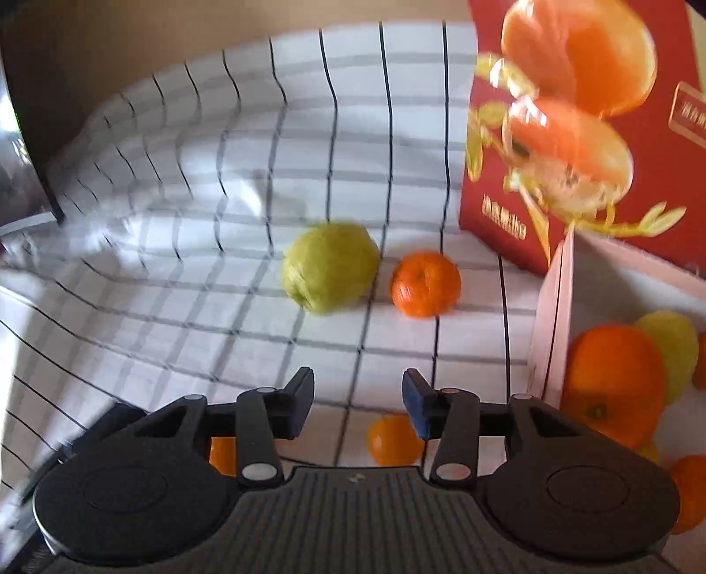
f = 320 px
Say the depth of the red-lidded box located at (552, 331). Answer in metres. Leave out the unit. 0.145
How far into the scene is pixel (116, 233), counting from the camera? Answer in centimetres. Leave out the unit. 29.8
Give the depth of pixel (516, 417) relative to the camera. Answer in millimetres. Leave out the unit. 74
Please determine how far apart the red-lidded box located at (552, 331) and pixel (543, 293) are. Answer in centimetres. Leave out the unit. 5.9
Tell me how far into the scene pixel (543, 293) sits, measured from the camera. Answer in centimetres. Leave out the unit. 19.4
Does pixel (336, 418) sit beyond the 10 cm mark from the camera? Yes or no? yes
